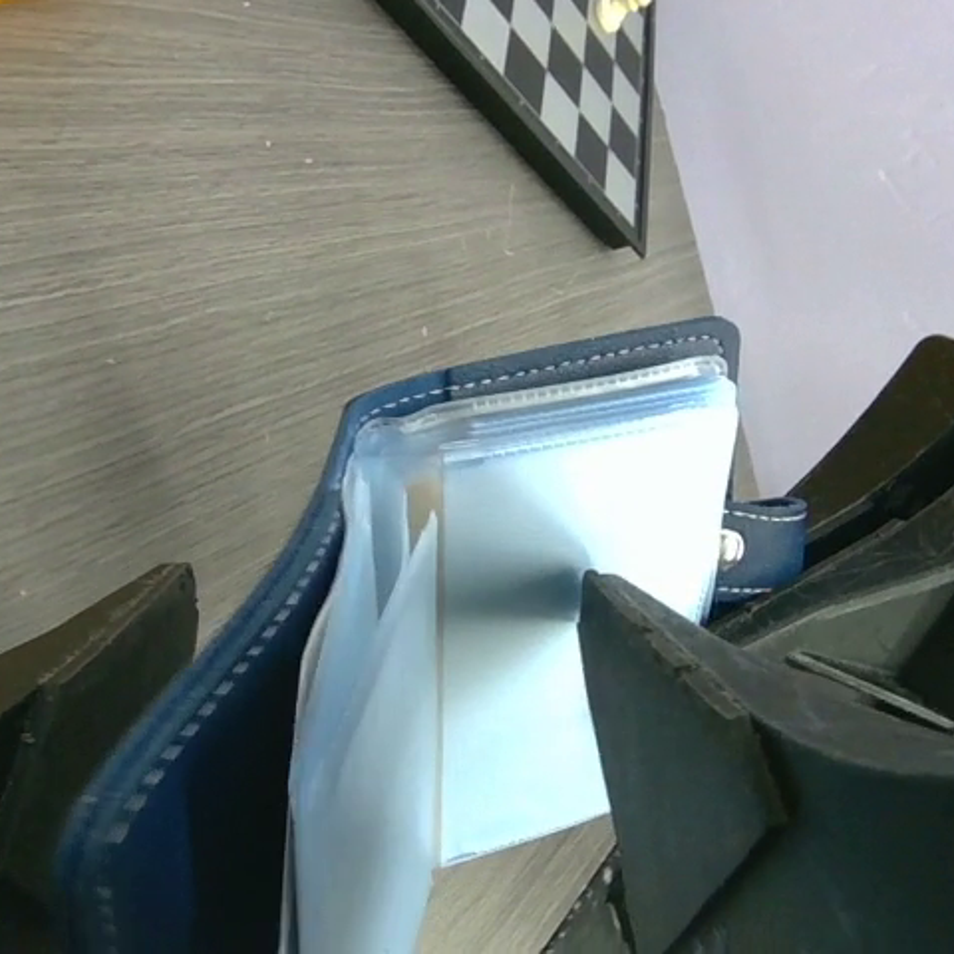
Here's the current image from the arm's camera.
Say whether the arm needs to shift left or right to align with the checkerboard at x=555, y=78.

right

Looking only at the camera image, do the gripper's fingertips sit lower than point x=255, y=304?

yes

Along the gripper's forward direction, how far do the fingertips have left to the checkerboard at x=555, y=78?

15.9 in

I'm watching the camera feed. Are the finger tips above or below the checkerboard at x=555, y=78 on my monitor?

below

